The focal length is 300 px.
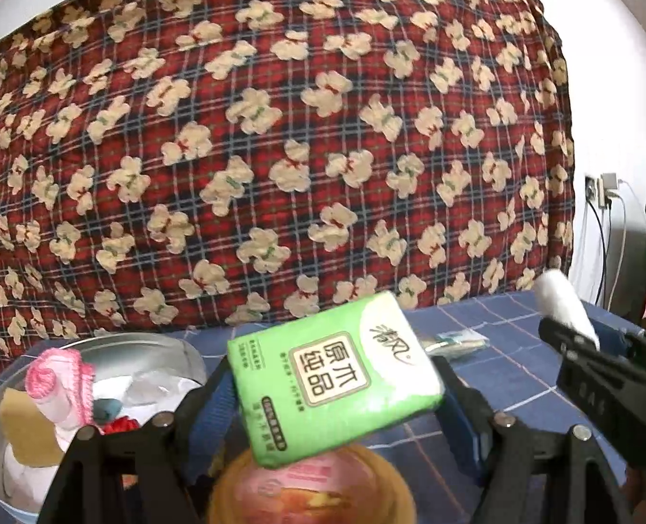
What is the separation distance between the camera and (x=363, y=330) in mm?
100

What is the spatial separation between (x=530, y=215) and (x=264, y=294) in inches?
22.52

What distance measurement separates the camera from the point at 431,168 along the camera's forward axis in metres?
0.47

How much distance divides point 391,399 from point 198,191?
0.39 metres

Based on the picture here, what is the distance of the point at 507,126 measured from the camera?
1.518ft

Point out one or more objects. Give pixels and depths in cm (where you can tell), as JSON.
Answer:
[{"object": "small wrapped packet", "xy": [458, 342], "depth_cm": 29.9}, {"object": "pink knitted roll", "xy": [57, 385]}, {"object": "green tissue pack", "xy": [335, 378], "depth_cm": 8.9}]

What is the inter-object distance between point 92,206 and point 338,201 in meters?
0.39

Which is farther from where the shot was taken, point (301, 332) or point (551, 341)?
point (551, 341)

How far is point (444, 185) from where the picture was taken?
18.87 inches

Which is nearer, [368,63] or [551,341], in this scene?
[551,341]

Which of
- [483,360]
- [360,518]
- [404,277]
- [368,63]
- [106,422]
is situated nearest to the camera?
[360,518]

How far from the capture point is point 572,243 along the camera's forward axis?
0.54m

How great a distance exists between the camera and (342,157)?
423 millimetres

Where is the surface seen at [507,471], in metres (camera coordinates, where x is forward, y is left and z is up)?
(0.045, -0.043, -0.048)

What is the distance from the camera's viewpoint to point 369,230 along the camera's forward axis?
1.515 feet

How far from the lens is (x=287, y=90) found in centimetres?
37.4

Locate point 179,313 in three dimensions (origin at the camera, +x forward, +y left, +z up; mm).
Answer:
(426, 231, -79)

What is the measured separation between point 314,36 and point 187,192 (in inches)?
12.44
